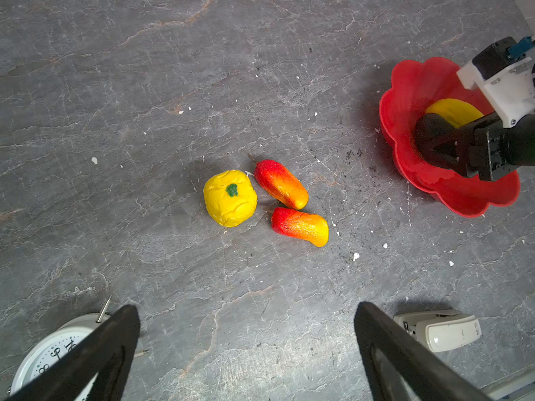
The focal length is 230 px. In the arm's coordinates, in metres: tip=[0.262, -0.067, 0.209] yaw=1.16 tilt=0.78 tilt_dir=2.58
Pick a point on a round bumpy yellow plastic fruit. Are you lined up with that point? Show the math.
Round bumpy yellow plastic fruit: at (229, 192)
Where the gripper would land, going straight down: (222, 285)
Gap right in the picture ≈ 0.001 m
Gap up in the picture ≈ 0.094 m
Picture right, in the arm's axes = (cos(yaw), sin(yaw)) = (cos(1.16), sin(1.16)) = (0.399, 0.917)
Picture up, in the arm's axes = (-sin(yaw), cos(yaw)) = (-0.917, 0.399)
Move = gap right × picture right + gap up × picture up = 0.001 × (0.399, 0.917) + 0.094 × (-0.917, 0.399) = (-0.086, 0.038) m
Target = tip + move = (0.262, -0.067) + (-0.086, 0.038) = (0.176, -0.029) m
Length of the move = √((-0.086)² + 0.038²) = 0.094 m
Lined up (within 0.02 m)? 0.094 ≥ 0.02, so no
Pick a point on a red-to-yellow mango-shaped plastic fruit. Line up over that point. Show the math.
Red-to-yellow mango-shaped plastic fruit: at (274, 177)
Where the gripper would land, going straight down: (222, 285)
Gap right in the picture ≈ 0.062 m
Gap up in the picture ≈ 0.126 m
Picture right, in the arm's axes = (cos(yaw), sin(yaw)) = (cos(1.16), sin(1.16)) = (0.399, 0.917)
Picture up, in the arm's axes = (-sin(yaw), cos(yaw)) = (-0.917, 0.399)
Move = gap right × picture right + gap up × picture up = 0.062 × (0.399, 0.917) + 0.126 × (-0.917, 0.399) = (-0.091, 0.107) m
Target = tip + move = (0.262, -0.067) + (-0.091, 0.107) = (0.171, 0.040) m
Length of the move = √((-0.091)² + 0.107²) = 0.140 m
Lined up already (within 0.02 m)? 0.140 ≥ 0.02, so no
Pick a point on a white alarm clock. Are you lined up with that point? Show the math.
White alarm clock: at (55, 346)
Where the gripper would land, going straight down: (222, 285)
Gap right in the picture ≈ -0.155 m
Gap up in the picture ≈ -0.045 m
Picture right, in the arm's axes = (cos(yaw), sin(yaw)) = (cos(1.16), sin(1.16)) = (0.399, 0.917)
Picture up, in the arm's axes = (-sin(yaw), cos(yaw)) = (-0.917, 0.399)
Move = gap right × picture right + gap up × picture up = -0.155 × (0.399, 0.917) + (-0.045) × (-0.917, 0.399) = (-0.021, -0.160) m
Target = tip + move = (0.262, -0.067) + (-0.021, -0.160) = (0.241, -0.227) m
Length of the move = √((-0.021)² + (-0.160)²) = 0.161 m
Lined up (within 0.02 m)? 0.161 ≥ 0.02, so no
